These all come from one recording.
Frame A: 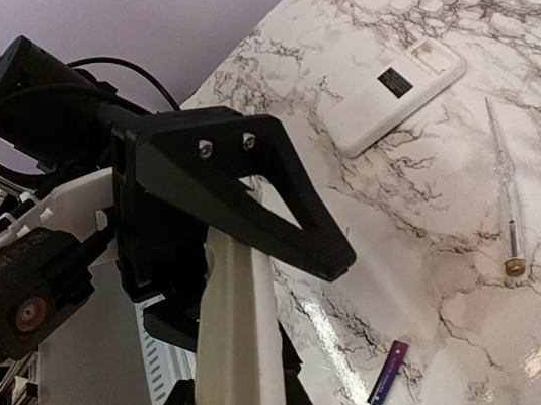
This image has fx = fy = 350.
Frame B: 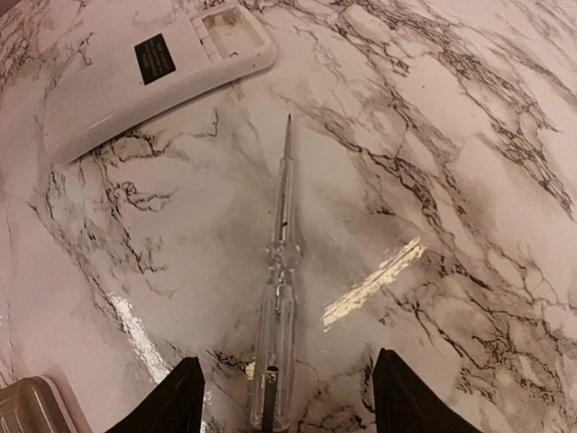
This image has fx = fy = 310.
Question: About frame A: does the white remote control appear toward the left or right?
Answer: right

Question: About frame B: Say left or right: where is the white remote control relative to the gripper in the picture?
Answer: left

